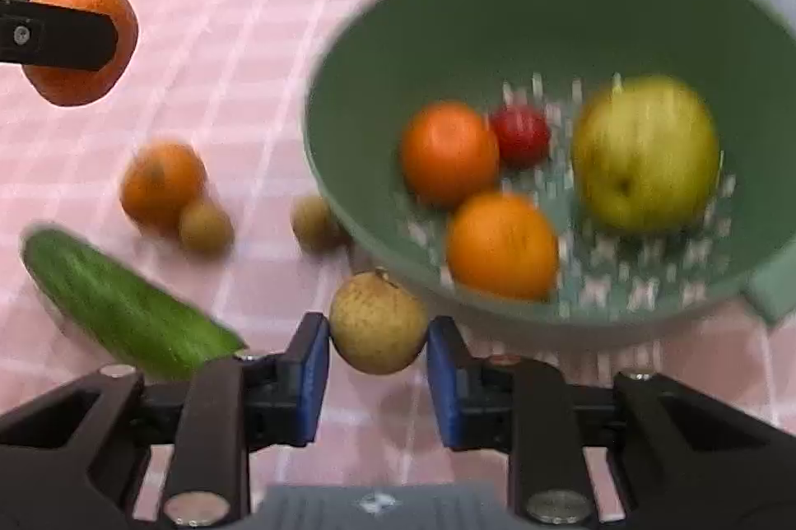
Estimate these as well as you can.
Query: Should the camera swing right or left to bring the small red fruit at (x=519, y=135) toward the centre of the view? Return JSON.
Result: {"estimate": "right"}
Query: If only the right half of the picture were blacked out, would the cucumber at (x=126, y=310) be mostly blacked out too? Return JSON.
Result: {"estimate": "no"}
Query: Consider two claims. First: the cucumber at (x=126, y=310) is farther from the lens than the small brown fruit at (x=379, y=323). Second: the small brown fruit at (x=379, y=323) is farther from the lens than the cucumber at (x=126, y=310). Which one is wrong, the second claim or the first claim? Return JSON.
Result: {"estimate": "the second claim"}
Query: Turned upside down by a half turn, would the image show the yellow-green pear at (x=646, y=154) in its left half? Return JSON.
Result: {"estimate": "yes"}
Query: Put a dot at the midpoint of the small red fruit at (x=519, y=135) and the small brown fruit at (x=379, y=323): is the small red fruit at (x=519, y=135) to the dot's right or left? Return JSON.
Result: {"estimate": "right"}
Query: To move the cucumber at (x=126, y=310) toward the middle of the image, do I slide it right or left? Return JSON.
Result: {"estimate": "right"}
